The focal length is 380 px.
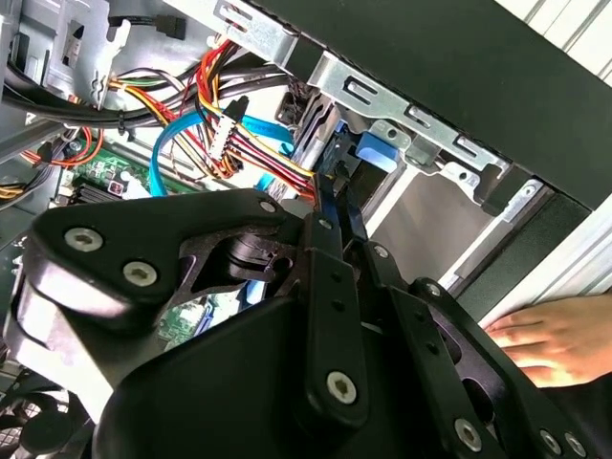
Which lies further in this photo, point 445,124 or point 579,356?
point 579,356

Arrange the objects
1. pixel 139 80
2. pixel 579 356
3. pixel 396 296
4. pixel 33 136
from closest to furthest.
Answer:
pixel 396 296
pixel 33 136
pixel 139 80
pixel 579 356

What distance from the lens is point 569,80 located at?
124 millimetres

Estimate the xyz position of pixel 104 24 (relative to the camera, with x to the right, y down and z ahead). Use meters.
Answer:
(-0.115, -0.117, 0.215)

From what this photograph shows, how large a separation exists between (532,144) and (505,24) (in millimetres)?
43

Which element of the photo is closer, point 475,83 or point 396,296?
point 396,296

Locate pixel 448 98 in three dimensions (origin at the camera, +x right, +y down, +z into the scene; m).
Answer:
(0.048, -0.044, 0.127)

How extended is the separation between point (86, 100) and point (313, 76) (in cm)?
18.0

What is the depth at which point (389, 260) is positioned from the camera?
125mm

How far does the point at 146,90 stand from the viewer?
27.7 centimetres

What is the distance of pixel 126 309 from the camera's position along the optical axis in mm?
66

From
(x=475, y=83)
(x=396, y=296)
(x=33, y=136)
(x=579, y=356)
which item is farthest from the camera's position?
(x=579, y=356)

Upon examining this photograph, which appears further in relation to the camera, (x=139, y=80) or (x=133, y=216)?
(x=139, y=80)

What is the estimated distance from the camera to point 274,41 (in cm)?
12.2

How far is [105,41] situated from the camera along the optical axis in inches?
8.65

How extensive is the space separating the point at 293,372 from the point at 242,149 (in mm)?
103

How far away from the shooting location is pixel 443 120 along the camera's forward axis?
0.135 metres

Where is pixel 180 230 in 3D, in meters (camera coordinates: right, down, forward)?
(-0.028, 0.001, 0.085)

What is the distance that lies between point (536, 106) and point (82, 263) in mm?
142

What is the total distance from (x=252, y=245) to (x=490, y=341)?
72 millimetres

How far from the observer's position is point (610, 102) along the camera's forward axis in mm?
128

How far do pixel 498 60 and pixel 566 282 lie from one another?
0.352 meters

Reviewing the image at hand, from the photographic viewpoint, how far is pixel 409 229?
267 millimetres
